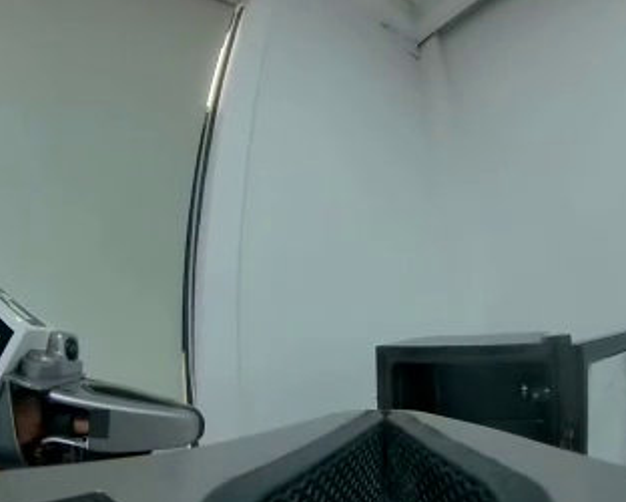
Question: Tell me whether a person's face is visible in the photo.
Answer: No, none is visible.

Question: What distance is the fridge at <504, 386> from the camera at, in inches?
Answer: Maybe 20.2 inches.

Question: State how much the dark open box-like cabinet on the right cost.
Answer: The photo doesn't show its price, so I can't tell.

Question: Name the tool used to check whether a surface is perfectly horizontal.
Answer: A spirit level.

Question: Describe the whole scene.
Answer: The view looks toward pale, plain walls meeting in a corner, with a tall dark strip running up the left side. A dark, box-like cabinet stands open at the lower right, and a grey mechanical part is at the lower left. A grey and black angular structure with a textured dark surface fills the bottom centre.

